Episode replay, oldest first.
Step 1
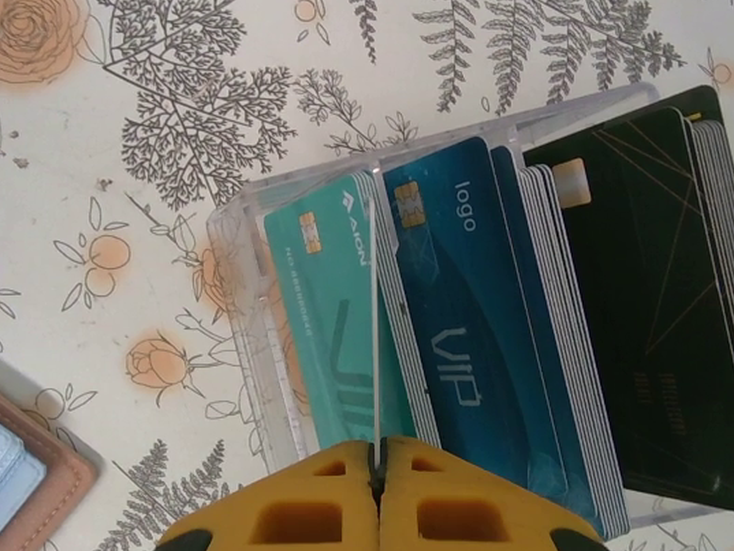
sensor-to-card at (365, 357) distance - 135 millimeters
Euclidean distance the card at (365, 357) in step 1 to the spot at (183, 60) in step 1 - 116 millimeters
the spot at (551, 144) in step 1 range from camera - 131 millimeters
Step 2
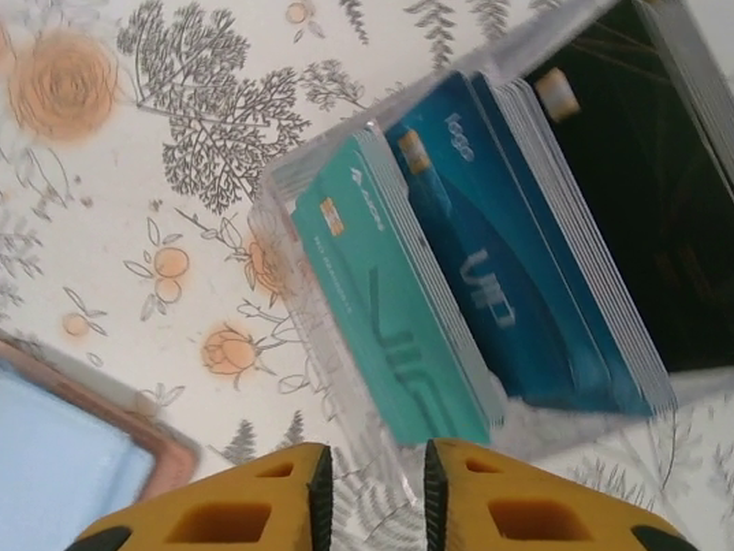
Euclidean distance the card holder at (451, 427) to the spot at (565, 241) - 62 millimeters
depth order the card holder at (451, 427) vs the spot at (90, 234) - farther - the spot at (90, 234)
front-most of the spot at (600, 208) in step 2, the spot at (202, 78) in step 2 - the spot at (600, 208) in step 2
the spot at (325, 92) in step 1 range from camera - 179 millimeters
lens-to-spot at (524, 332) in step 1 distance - 121 millimeters
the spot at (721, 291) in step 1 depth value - 109 millimeters
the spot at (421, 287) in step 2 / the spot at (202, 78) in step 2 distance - 122 millimeters
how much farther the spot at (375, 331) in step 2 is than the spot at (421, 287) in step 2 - 27 millimeters
